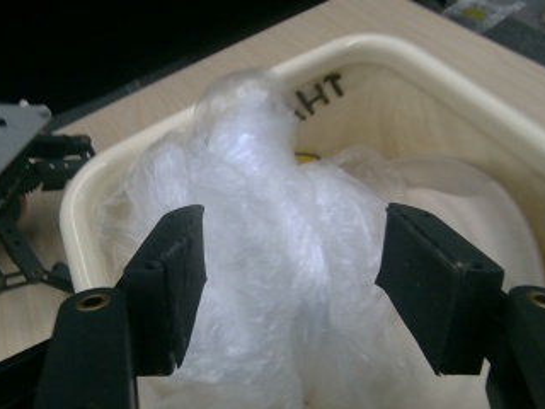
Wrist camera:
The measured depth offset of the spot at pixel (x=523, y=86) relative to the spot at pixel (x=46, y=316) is 7.6 centimeters.
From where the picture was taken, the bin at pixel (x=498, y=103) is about 13.6 centimeters away.
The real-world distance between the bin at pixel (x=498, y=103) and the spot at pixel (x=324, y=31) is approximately 33.7 centimeters.
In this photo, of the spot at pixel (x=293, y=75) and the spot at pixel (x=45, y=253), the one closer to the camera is the spot at pixel (x=293, y=75).
